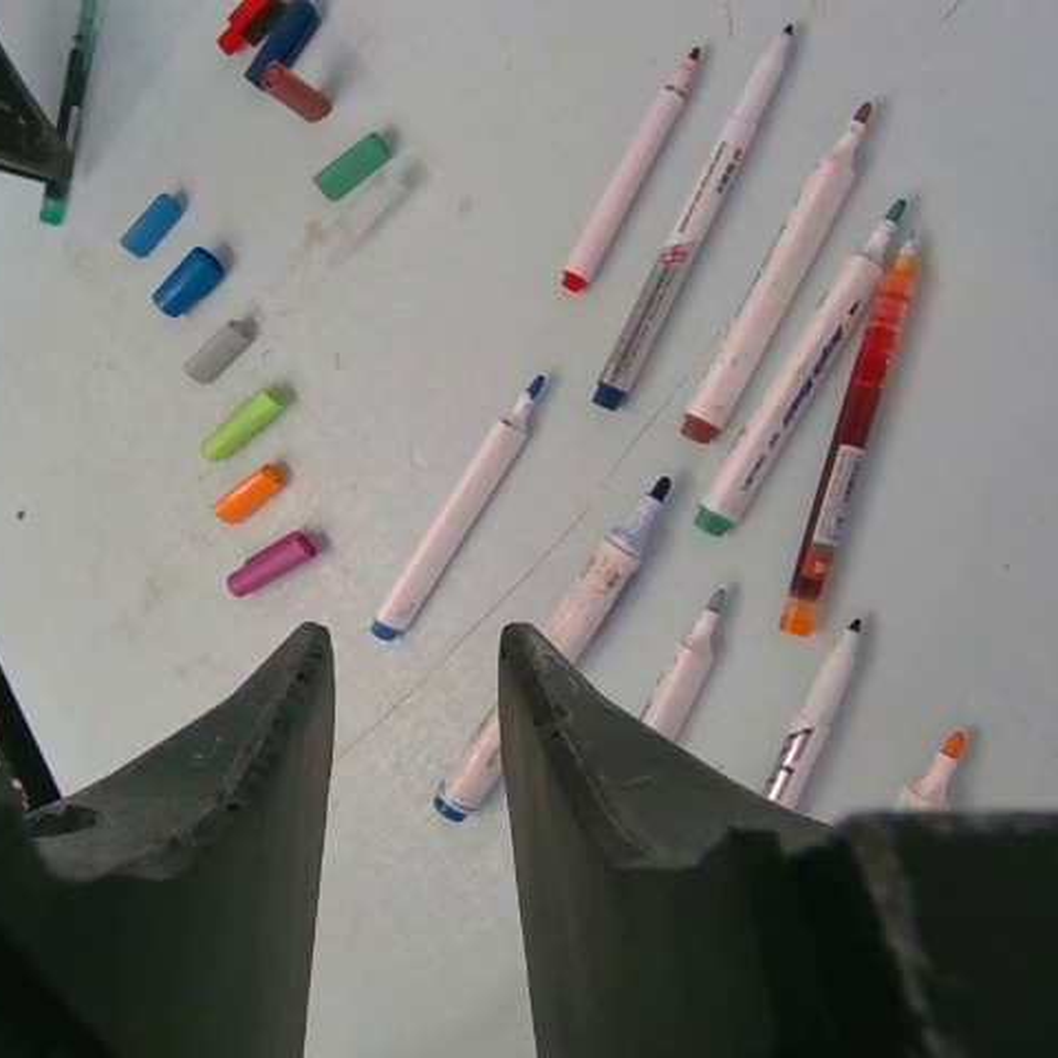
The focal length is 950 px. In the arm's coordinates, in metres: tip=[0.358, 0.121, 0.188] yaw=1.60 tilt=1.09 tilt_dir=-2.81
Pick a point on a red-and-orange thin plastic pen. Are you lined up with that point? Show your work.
Red-and-orange thin plastic pen: pixel (834, 494)
Going straight down, the gripper lands at: (695, 641)
Gap right in the image ≈ 0.043 m
Gap up in the image ≈ 0.043 m
Image right, in the arm's axes = (cos(yaw), sin(yaw)) = (cos(1.60), sin(1.60)) = (-0.029, 1.000)
Image up, in the arm's axes = (-sin(yaw), cos(yaw)) = (-1.000, -0.029)
Move = gap right · image right + gap up · image up = 0.043 · (-0.029, 1.000) + 0.043 · (-1.000, -0.029) = (-0.044, 0.042) m
New position = tip + move = (0.358, 0.121) + (-0.044, 0.042) = (0.314, 0.163) m
Distance to move = √((-0.044)² + 0.042²) = 0.061 m
Lined up (within 0.02 m)? 0.061 ≥ 0.02, so no
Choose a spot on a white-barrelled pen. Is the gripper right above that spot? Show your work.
White-barrelled pen: pixel (470, 494)
Going straight down, the gripper lands at: (695, 641)
Gap right in the image ≈ -0.076 m
Gap up in the image ≈ 0.053 m
Image right, in the arm's axes = (cos(yaw), sin(yaw)) = (cos(1.60), sin(1.60)) = (-0.029, 1.000)
Image up, in the arm's axes = (-sin(yaw), cos(yaw)) = (-1.000, -0.029)
Move = gap right · image right + gap up · image up = -0.076 · (-0.029, 1.000) + 0.053 · (-1.000, -0.029) = (-0.051, -0.078) m
New position = tip + move = (0.358, 0.121) + (-0.051, -0.078) = (0.307, 0.043) m
Distance to move = √((-0.051)² + (-0.078)²) = 0.093 m
Lined up (within 0.02 m)? 0.093 ≥ 0.02, so no
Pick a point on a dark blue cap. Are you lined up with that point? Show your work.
Dark blue cap: pixel (192, 281)
Going straight down, the gripper lands at: (695, 641)
Gap right in the image ≈ -0.206 m
Gap up in the image ≈ 0.158 m
Image right, in the arm's axes = (cos(yaw), sin(yaw)) = (cos(1.60), sin(1.60)) = (-0.029, 1.000)
Image up, in the arm's axes = (-sin(yaw), cos(yaw)) = (-1.000, -0.029)
Move = gap right · image right + gap up · image up = -0.206 · (-0.029, 1.000) + 0.158 · (-1.000, -0.029) = (-0.152, -0.211) m
New position = tip + move = (0.358, 0.121) + (-0.152, -0.211) = (0.206, -0.090) m
Distance to move = √((-0.152)² + (-0.211)²) = 0.260 m
Lined up (within 0.02 m)? 0.260 ≥ 0.02, so no
